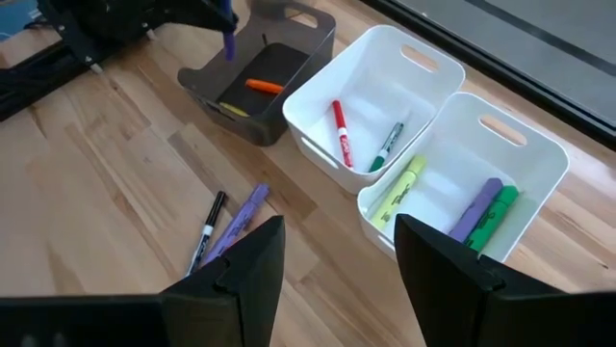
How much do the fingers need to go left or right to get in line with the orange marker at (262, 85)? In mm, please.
Left 88 mm

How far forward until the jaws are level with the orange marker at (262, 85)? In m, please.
0.385 m

